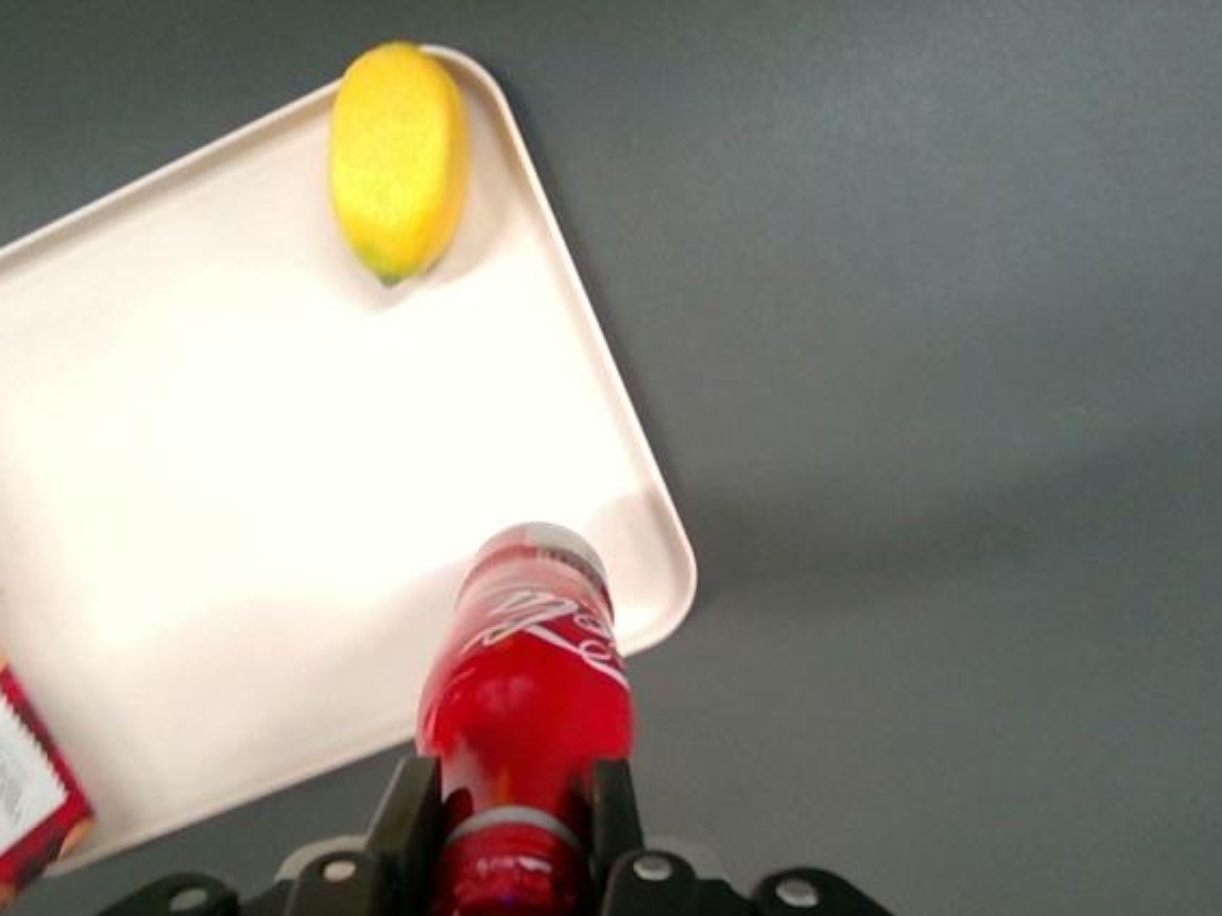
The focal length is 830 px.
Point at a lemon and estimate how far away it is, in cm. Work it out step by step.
Pixel: (397, 145)
Endpoints: (330, 162), (466, 162)
Span in the image = 466 - 330 = 136 px
Real span: about 4.9 cm
Distance = focal length * real span / span in the image = 830 * 4.9 / 136 = 29.9 cm
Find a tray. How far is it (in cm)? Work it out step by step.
Pixel: (210, 464)
Endpoints: (150, 176), (387, 747)
Span in the image = sqrt((387 - 150)^2 + (747 - 176)^2) = 618 px
Real span: about 26.9 cm
Distance = focal length * real span / span in the image = 830 * 26.9 / 618 = 36.1 cm
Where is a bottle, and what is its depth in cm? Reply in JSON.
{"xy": [526, 701], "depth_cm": 16.2}
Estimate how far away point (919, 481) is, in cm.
36.0
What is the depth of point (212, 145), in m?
0.337
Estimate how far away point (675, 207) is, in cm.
34.1
